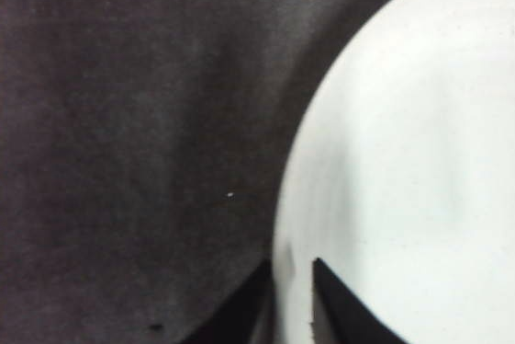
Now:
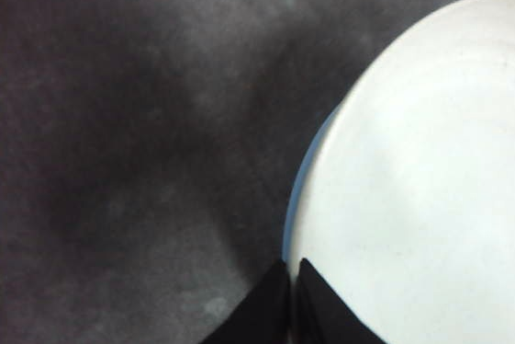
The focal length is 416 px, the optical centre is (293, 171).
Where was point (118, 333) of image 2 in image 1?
out of view
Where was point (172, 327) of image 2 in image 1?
out of view
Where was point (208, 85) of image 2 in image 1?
out of view
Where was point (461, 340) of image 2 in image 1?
out of view
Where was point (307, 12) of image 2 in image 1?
out of view
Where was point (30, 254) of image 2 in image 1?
out of view
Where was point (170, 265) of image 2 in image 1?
out of view
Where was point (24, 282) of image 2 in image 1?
out of view
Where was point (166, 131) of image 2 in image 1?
out of view
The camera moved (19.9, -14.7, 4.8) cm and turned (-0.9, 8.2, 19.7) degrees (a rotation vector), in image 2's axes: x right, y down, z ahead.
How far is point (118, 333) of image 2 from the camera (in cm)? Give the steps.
In image 1: out of view, so can't triangulate
Depth by eye ≈ 16.4 cm
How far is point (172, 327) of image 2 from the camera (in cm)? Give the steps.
In image 1: out of view, so can't triangulate
Depth by eye ≈ 17.1 cm
